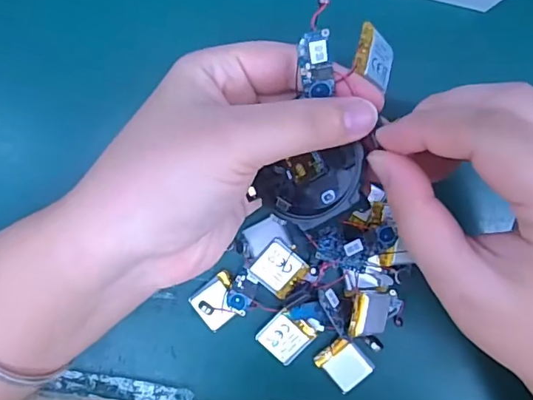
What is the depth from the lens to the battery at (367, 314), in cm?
24.3
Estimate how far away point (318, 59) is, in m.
0.18
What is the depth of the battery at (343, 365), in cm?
25.0
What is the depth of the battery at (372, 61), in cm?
20.5
